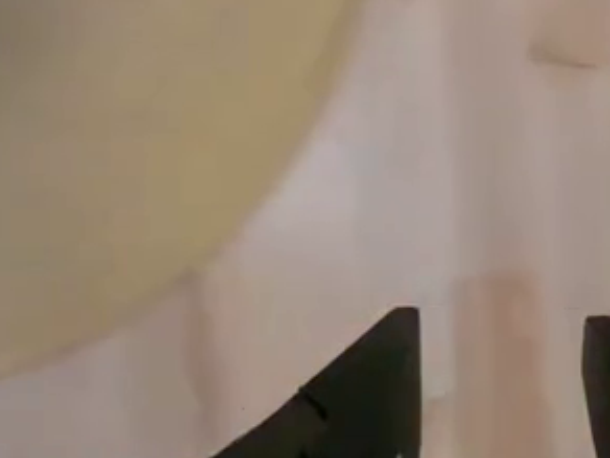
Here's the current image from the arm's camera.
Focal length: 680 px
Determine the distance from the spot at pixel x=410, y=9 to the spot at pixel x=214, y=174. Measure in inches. My estimate is 4.1 in.
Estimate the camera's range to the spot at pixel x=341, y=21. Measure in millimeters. It's roughly 274 mm from the lens.
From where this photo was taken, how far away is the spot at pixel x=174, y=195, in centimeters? Approximately 26.6 cm.
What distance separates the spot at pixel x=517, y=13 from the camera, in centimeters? That's 28.5 cm.
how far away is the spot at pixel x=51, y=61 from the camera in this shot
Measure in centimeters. It's about 26.0 cm away.
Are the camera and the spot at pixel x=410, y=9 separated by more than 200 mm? yes
